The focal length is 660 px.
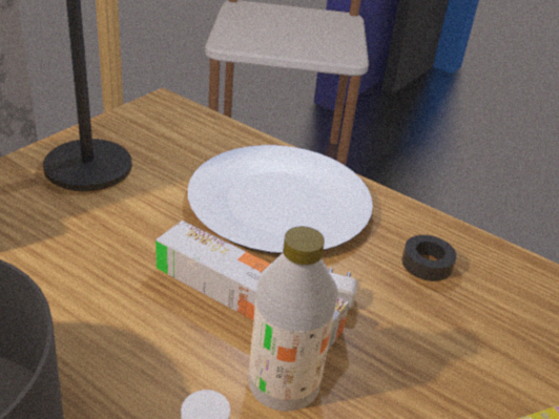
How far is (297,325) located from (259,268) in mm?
150

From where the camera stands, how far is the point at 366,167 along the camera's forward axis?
2.186m

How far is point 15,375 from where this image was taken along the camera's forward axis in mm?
551

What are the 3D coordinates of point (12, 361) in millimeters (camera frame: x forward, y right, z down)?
(562, -227, 129)

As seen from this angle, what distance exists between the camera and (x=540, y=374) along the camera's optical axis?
60.8 centimetres

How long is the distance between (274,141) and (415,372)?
416mm

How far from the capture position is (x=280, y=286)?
0.487 metres

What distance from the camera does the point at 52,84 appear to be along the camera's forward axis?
2.462m

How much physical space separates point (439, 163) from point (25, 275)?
192.3 centimetres

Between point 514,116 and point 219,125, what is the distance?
6.488ft

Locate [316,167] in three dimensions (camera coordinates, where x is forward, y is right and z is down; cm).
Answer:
(84.2, 4.8, -5.4)

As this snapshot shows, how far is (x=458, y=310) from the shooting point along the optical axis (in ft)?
2.190

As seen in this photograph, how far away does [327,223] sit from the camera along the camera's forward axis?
75.7cm

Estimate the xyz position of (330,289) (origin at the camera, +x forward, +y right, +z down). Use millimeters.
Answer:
(498, 39, 61)

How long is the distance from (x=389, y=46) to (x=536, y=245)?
1.125 m

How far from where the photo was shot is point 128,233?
2.359 feet

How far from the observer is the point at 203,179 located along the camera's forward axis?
31.24 inches
